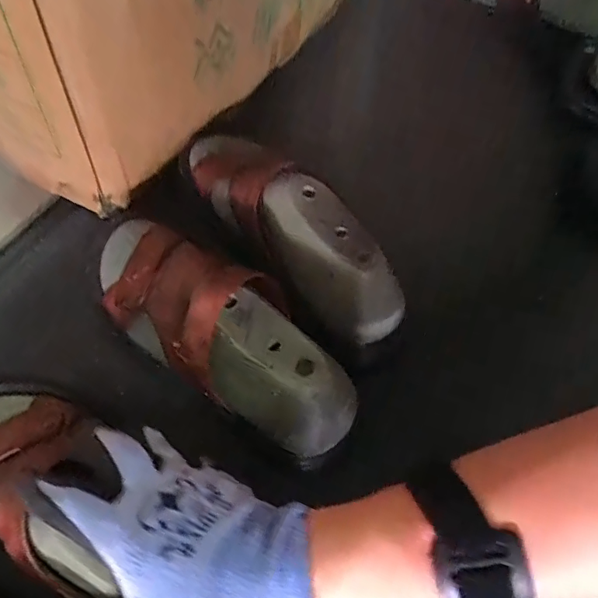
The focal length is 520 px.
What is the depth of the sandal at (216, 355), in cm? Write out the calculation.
Edge pixels: (106, 240), (352, 422)
True size ≈ 23.0 cm
Apparent size = √((352 - 106)² + (422 - 240)²) = 306 px
Depth = focal length × true size / apparent size = 520 × 23.0 / 306 = 39.1 cm
